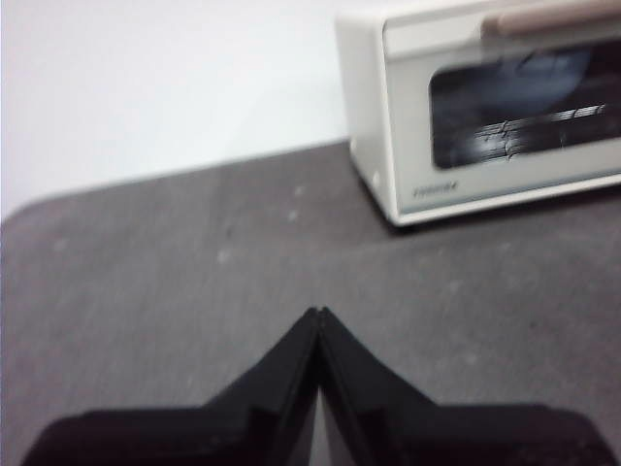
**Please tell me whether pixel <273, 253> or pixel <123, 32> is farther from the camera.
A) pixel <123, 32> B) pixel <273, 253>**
A

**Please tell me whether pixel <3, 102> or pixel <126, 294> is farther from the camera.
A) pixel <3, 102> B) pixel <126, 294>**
A

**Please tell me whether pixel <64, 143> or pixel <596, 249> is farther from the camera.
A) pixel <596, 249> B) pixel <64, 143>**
B

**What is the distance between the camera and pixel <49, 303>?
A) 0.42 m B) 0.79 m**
A

